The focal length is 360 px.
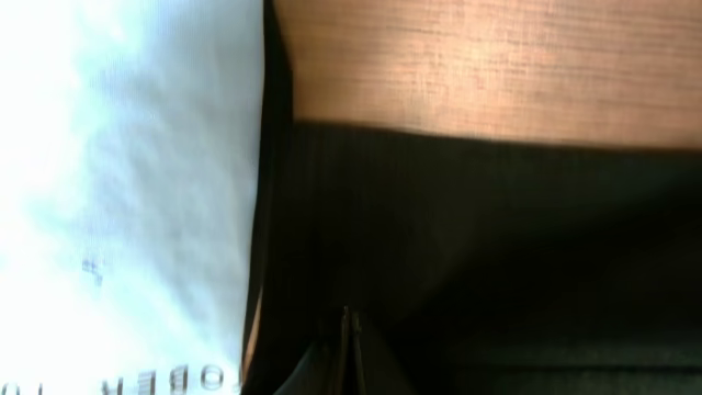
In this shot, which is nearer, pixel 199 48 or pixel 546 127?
pixel 199 48

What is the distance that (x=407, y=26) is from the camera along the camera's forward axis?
0.504ft

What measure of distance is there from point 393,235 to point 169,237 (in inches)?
4.47

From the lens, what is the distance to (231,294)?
194mm

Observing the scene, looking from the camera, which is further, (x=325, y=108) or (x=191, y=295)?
(x=191, y=295)

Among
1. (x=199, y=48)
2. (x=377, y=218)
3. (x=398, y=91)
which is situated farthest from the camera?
(x=377, y=218)

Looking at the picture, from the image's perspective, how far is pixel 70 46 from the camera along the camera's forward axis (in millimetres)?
144

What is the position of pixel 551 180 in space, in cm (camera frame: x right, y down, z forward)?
(9.7, -0.9, 17.3)

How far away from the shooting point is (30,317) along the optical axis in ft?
0.593

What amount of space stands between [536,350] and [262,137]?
19.5 cm

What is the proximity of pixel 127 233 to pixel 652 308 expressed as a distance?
0.281m

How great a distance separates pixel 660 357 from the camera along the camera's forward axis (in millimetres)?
204

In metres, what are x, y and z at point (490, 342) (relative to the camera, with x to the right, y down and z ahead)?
(0.081, 0.084, 0.207)

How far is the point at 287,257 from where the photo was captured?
19.3 centimetres

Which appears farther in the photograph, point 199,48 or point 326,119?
point 326,119

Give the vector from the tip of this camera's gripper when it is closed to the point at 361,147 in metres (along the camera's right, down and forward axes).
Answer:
(0.005, -0.058, 0.077)

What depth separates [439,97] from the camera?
16.3cm

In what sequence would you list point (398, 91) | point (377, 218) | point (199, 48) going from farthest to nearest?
point (377, 218), point (398, 91), point (199, 48)

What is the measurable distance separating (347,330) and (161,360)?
0.170 m

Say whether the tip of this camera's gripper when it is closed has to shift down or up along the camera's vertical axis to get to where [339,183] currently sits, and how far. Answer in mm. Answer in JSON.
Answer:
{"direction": "up", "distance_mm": 41}

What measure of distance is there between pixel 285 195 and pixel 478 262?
108 millimetres

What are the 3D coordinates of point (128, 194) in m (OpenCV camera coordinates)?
(-0.106, -0.002, 0.168)

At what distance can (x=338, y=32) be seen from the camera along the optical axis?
0.512ft

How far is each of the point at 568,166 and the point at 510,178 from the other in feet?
0.090

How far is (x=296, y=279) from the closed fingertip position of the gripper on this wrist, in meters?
0.107

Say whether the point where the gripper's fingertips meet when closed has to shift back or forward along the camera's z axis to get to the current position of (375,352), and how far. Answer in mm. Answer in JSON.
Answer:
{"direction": "back", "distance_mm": 27}

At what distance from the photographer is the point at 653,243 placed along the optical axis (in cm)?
18.3
